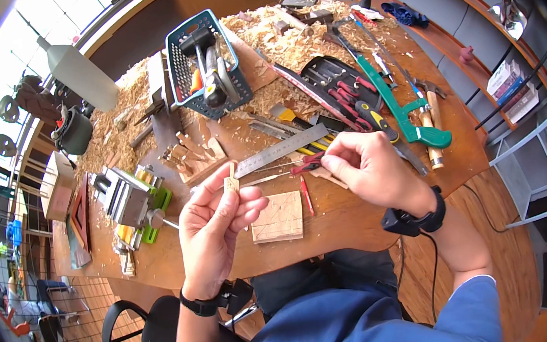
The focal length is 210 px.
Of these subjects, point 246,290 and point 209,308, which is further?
point 246,290

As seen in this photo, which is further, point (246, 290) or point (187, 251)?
point (246, 290)

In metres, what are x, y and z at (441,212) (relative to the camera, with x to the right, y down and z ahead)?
(0.209, 0.048, 0.191)

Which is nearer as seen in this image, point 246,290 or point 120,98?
point 246,290

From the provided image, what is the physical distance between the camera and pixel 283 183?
386 mm

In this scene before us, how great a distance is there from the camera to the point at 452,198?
3.069 ft

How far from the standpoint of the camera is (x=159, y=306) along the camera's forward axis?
0.53 meters

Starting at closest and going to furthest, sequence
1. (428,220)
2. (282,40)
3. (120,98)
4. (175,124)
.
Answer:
(428,220) → (175,124) → (282,40) → (120,98)

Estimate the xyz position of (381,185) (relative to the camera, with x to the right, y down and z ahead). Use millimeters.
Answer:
(121, 15, 208)

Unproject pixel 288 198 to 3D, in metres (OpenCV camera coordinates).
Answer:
(0.027, 0.049, 0.363)

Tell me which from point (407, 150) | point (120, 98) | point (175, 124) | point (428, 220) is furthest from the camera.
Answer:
point (120, 98)

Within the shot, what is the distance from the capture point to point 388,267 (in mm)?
452

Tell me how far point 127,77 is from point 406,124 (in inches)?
34.96

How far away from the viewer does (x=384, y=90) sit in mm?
382

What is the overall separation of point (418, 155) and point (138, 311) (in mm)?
989

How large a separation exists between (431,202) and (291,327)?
0.29 metres

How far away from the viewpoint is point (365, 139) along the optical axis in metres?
0.22

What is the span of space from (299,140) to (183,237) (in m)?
0.26

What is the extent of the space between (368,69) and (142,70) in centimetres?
71.6

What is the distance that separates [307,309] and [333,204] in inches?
7.98

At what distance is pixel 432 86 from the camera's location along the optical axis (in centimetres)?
38.9

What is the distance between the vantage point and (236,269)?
1.152 feet

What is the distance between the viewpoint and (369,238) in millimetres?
330
